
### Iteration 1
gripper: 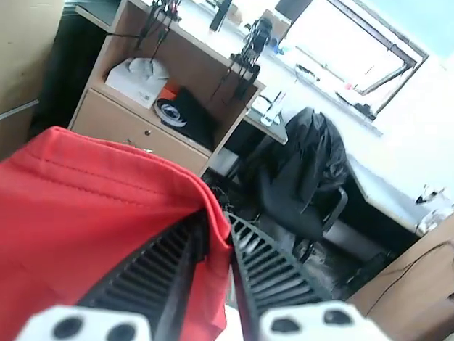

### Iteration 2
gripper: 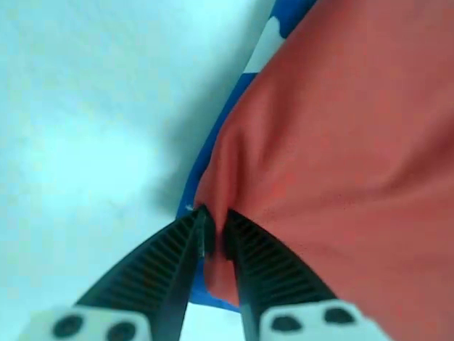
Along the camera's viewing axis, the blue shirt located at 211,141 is 0.5 ft out.
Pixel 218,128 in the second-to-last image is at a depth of 5.1 ft.
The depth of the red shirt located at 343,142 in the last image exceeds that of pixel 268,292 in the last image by 0.2 ft.
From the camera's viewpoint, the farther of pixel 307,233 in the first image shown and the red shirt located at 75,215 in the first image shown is pixel 307,233 in the first image shown.
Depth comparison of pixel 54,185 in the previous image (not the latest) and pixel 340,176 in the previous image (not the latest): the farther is pixel 340,176 in the previous image (not the latest).
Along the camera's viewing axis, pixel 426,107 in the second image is 0.5 ft out.
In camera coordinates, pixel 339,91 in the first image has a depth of 7.4 ft.
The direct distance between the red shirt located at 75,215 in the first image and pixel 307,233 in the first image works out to 5.4 ft.
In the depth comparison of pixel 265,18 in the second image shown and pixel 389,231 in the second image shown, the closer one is pixel 265,18 in the second image shown.
